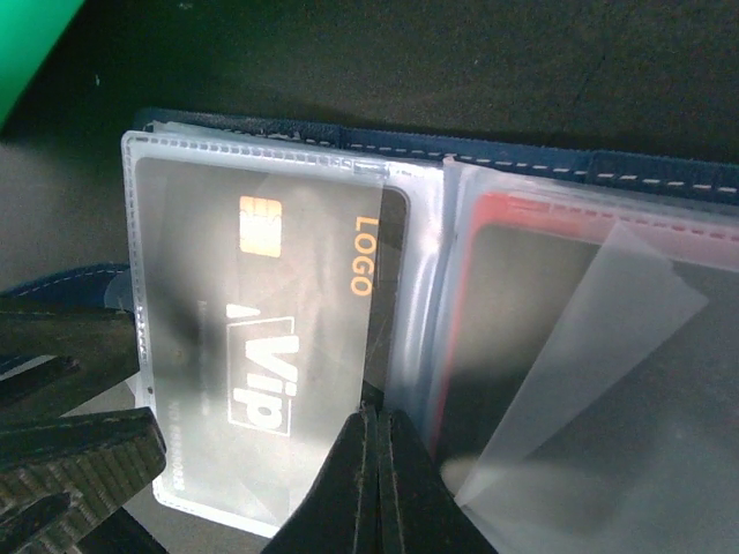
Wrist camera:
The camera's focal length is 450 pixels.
The z-distance from the camera to point <372, 384> is 3.8 inches.
Point <572, 143> lies at roughly 3.0 inches from the camera.
Measured in 3D, the distance from point <561, 185> to point <372, 384> is 2.1 inches.
